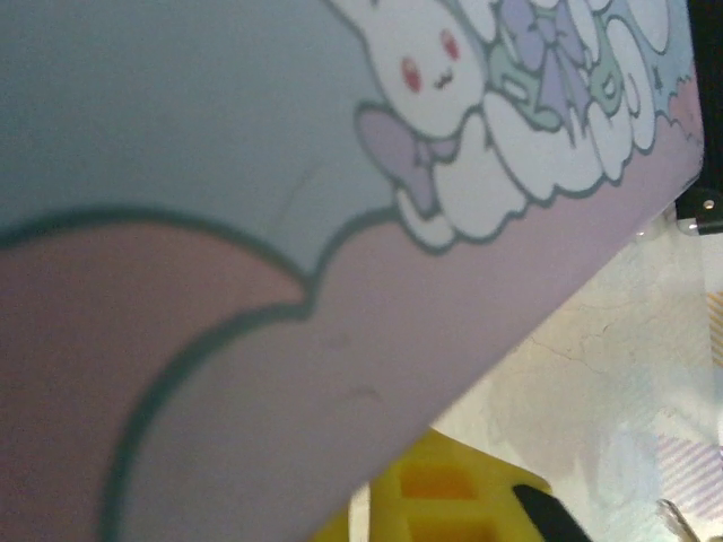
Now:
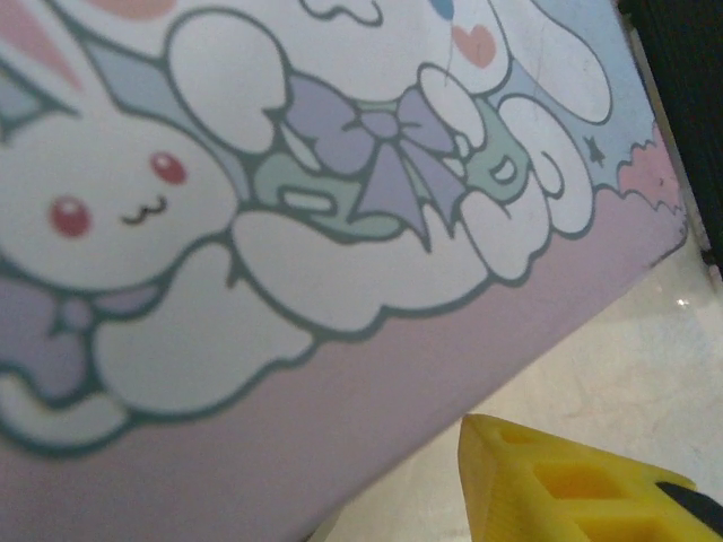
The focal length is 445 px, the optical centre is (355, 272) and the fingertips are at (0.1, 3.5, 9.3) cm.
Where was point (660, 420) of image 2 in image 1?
[608, 324]
